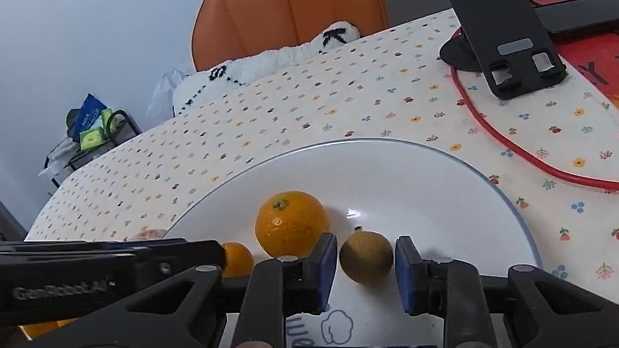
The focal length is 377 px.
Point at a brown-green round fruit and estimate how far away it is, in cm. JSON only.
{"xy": [366, 256], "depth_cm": 13.6}
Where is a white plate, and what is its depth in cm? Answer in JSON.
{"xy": [429, 183], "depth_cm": 17.7}
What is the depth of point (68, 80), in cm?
151.8
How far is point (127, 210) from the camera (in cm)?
32.2
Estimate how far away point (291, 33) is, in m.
0.763
